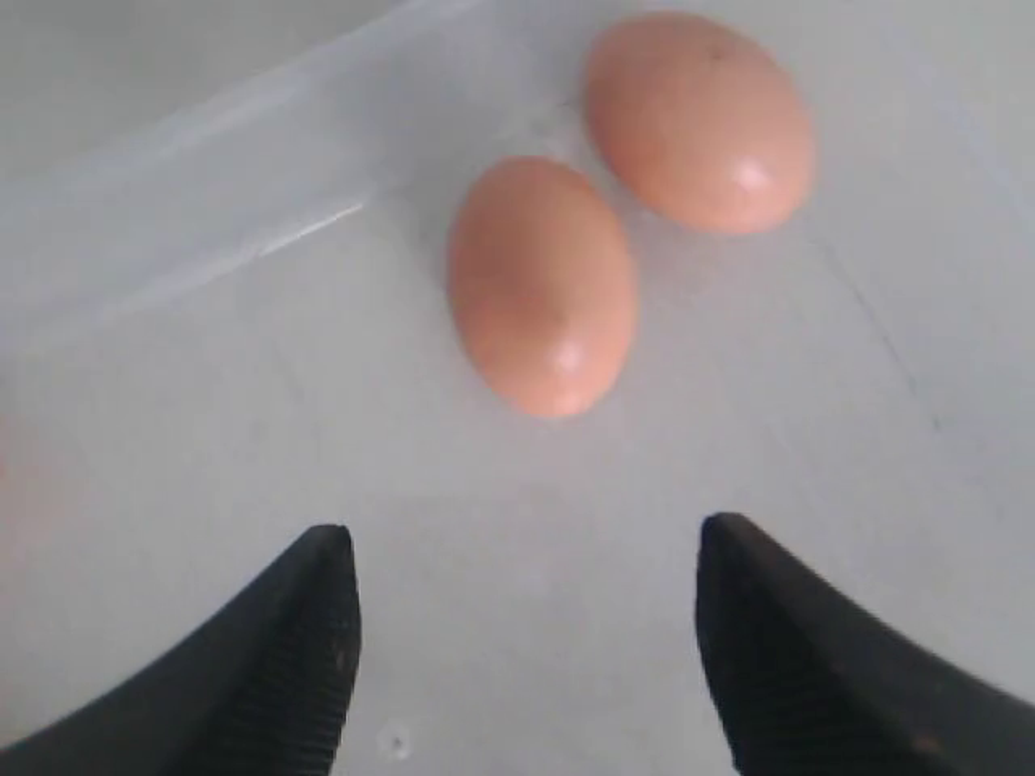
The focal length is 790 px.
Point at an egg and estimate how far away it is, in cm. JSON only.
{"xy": [540, 262], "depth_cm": 17.1}
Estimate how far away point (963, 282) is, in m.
0.214
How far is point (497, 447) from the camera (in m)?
0.201
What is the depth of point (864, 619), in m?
0.086
